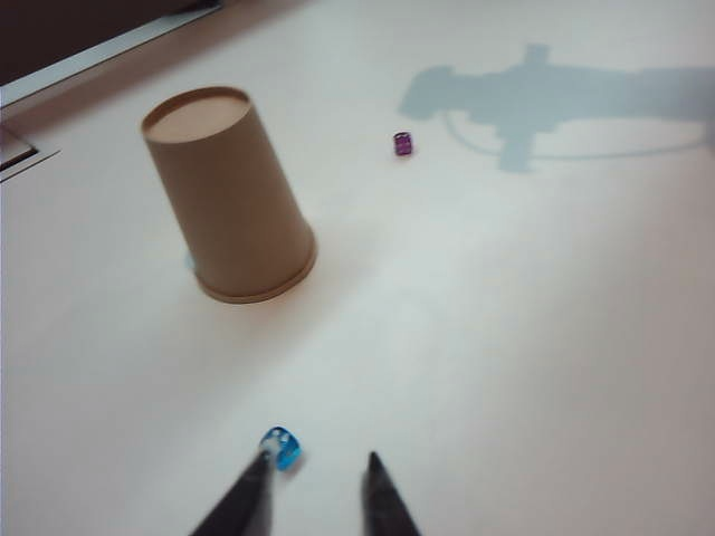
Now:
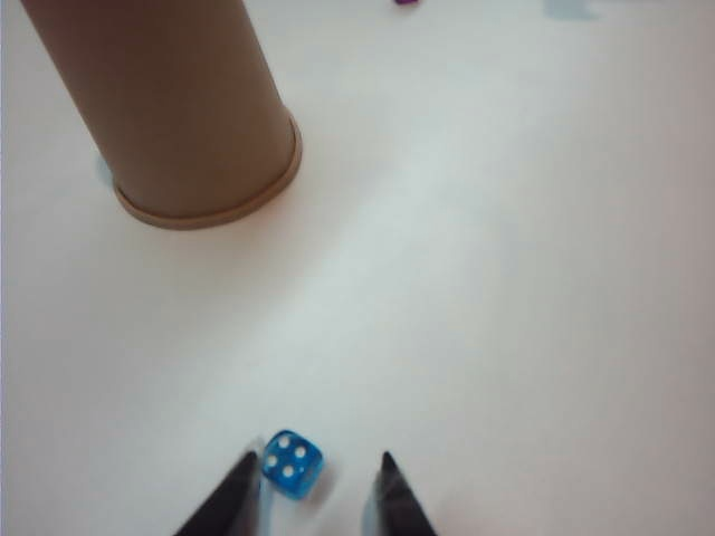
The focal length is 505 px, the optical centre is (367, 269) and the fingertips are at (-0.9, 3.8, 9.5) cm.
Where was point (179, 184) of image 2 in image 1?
[234, 275]
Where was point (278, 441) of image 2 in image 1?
[273, 432]
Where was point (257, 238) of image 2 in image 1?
[280, 312]
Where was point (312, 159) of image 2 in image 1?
[323, 261]
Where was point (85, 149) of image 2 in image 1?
[178, 246]
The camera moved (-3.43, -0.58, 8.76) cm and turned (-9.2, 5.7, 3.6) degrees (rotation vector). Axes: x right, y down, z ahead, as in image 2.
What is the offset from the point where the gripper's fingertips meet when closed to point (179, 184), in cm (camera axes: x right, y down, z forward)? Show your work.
In image 1: (234, 275)
Lens distortion: small, but the parallax is too slight for a reliable depth
Depth by eye: about 16.7 cm
Right of the camera = (x - centre x) * depth / focal length = (179 - 367) * 16.7 / 505 = -6.2 cm
Down from the camera = (y - centre y) * depth / focal length = (184 - 269) * 16.7 / 505 = -2.8 cm
From the fingertips = (right, down, depth) - fingertips = (-6.2, -2.8, 16.7) - (-0.9, 3.8, 9.5) = (-5.3, -6.6, 7.2) cm
Would the fingertips close on that exact spot? no
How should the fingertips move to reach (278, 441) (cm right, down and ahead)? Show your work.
In image 1: (273, 432)
Lens distortion: small
Corrected for the turn = (273, 432) rotated by (9.2, -5.7, -3.6) degrees = (232, 356)
Shift in y = 356 - 441 = -85 px
Pixels from centre = 356 - 269 = 87 px
Depth = (focal length * move down - pixels from centre * move ahead) / shift = (505 * (-0.58) - 87 * 8.76) / (-85) = (-292.9 - 762.12) / (-85) = -1055.02 / (-85) = 12.4 cm
Right of the camera = (x - centre x) * depth / focal length = (278 - 367) * 12.4 / 505 = -2.2 cm
Down from the camera = (y - centre y) * depth / focal length = (441 - 269) * 12.4 / 505 = 4.2 cm
From the fingertips = (right, down, depth) - fingertips = (-2.2, 4.2, 12.4) - (-0.9, 3.8, 9.5) = (-1.3, 0.4, 2.9) cm
Would the fingertips close on that exact spot? no
